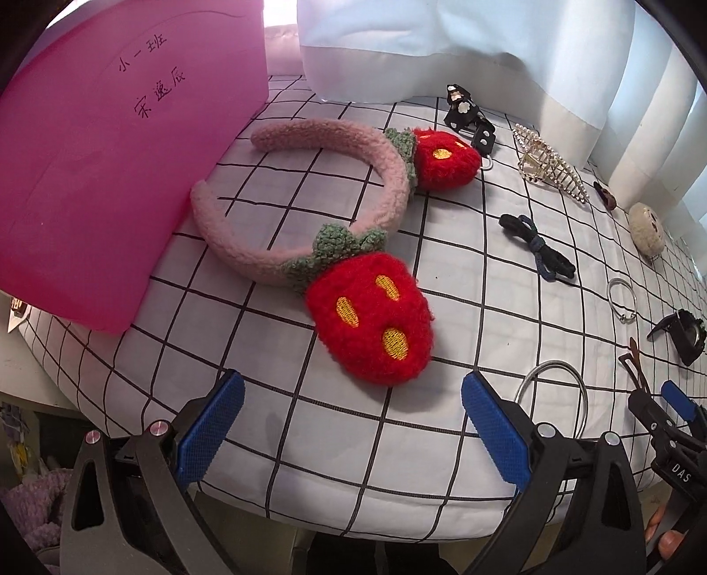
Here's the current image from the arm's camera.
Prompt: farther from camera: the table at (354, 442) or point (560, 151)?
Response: Point (560, 151)

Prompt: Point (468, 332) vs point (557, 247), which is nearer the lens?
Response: Point (468, 332)

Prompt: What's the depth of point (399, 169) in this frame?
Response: 15.5 cm

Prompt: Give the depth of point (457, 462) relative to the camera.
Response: 12.0 cm

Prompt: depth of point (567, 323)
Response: 15.0 cm

